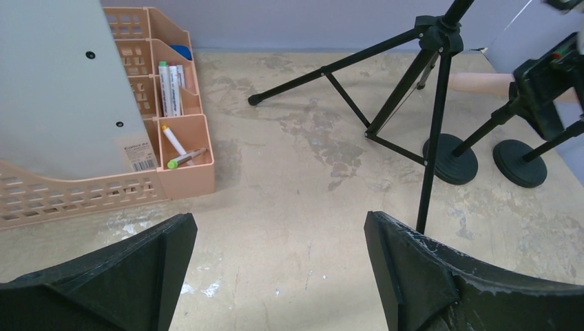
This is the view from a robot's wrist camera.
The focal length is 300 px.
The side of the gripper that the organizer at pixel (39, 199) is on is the left.
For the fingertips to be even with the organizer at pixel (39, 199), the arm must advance 123 millimetres.
